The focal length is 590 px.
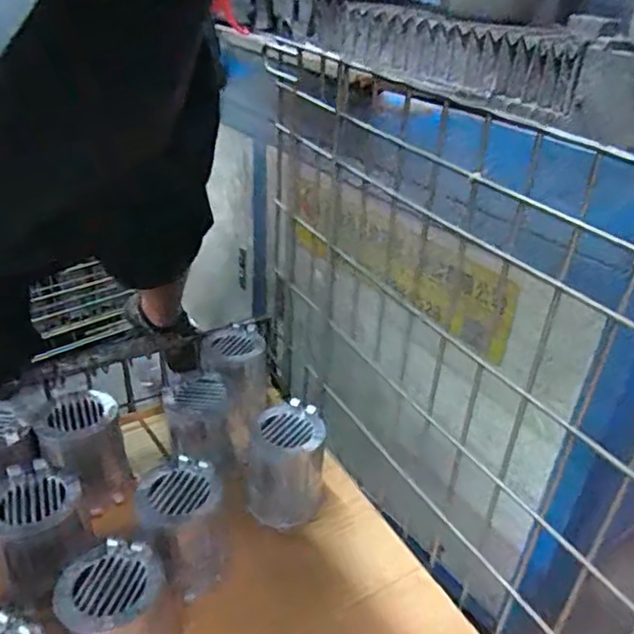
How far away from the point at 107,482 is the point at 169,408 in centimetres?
11.8

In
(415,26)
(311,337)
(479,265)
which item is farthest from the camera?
(415,26)

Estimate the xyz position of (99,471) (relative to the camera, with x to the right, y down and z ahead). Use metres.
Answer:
(-0.258, 0.184, 0.723)

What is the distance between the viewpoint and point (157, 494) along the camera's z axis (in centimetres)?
60.2

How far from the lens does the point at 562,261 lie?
1.369ft

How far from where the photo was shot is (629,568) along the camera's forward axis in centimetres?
42.4

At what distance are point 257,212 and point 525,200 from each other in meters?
0.706

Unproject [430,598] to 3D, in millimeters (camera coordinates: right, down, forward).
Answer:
(121, 301, 622)

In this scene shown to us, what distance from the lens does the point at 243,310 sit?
4.023 feet

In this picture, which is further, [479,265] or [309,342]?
[309,342]

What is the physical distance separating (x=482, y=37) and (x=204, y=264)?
737 millimetres

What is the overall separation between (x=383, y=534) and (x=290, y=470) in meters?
0.141

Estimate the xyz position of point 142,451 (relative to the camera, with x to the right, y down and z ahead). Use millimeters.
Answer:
(-227, 177, 790)

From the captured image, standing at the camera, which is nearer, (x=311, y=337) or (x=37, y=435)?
(x=37, y=435)

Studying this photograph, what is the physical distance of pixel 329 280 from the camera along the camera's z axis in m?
0.729

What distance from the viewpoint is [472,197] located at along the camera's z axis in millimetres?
479

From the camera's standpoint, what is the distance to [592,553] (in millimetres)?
452

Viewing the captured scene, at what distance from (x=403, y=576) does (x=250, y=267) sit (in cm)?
68.6

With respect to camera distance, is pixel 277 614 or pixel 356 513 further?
pixel 356 513

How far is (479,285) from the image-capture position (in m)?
0.721

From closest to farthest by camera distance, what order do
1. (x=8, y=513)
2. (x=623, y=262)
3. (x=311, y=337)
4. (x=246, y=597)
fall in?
(x=623, y=262), (x=8, y=513), (x=246, y=597), (x=311, y=337)

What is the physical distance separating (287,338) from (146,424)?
0.754ft

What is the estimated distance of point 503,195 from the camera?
0.450m
